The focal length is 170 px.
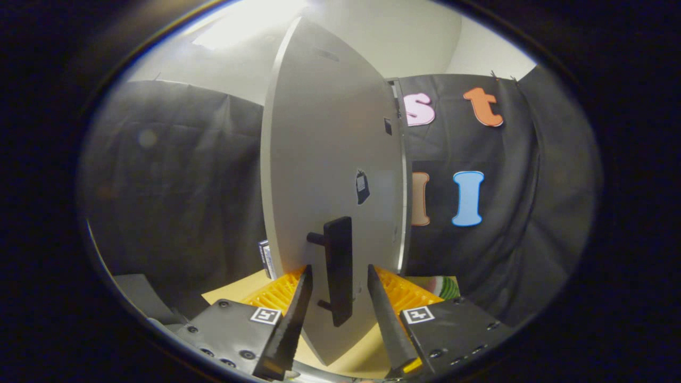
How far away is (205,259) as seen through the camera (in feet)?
2.28

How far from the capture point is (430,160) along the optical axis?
2.483 ft

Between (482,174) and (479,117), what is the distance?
0.32 meters

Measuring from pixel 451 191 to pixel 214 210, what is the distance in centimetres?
124.6

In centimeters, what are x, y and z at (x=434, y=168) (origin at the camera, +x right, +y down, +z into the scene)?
(42.8, -16.6, 75.0)

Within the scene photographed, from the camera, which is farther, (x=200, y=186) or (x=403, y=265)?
(x=200, y=186)

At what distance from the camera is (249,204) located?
96.8 cm

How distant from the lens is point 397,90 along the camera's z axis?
0.39 m

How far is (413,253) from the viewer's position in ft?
2.87

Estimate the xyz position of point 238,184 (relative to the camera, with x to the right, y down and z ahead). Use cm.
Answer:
(-64.5, -9.7, 90.7)

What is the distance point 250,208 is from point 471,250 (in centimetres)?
127.1

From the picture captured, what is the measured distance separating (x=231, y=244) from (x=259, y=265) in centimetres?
26.4

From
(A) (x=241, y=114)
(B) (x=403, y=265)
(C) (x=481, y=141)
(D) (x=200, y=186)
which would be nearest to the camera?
(B) (x=403, y=265)

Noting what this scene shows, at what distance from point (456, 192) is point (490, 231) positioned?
285 millimetres

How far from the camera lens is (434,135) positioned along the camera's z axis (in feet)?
2.36

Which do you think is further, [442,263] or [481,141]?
[442,263]

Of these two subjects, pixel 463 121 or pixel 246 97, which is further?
pixel 246 97

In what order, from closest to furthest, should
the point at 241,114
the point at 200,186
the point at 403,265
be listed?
the point at 403,265 < the point at 200,186 < the point at 241,114

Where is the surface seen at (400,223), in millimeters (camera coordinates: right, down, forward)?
(140, 74, 423)

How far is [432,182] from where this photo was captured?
0.77 m

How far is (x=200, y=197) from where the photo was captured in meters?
0.71

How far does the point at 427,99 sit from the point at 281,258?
98.1 centimetres

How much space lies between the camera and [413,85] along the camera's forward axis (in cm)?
71.2
